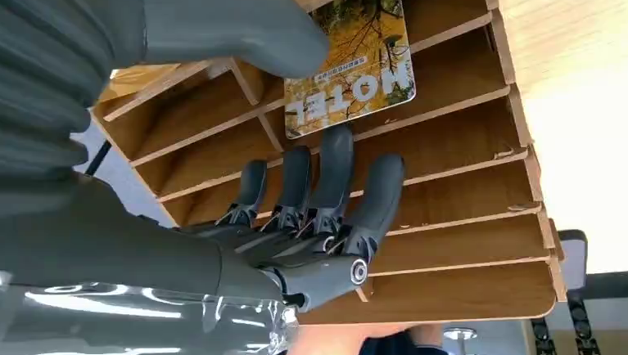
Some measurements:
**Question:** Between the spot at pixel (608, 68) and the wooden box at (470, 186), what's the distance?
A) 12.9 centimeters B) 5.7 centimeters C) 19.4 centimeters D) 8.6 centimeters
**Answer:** A

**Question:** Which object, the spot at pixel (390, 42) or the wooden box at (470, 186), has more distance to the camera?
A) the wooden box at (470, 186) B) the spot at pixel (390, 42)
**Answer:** A

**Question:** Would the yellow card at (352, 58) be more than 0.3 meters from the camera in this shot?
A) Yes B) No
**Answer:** B

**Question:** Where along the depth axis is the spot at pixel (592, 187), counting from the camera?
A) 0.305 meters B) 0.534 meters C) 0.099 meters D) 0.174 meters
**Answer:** A

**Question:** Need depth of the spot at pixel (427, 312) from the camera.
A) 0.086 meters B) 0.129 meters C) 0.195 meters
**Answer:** C

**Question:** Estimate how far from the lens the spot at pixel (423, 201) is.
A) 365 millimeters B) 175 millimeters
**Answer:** B

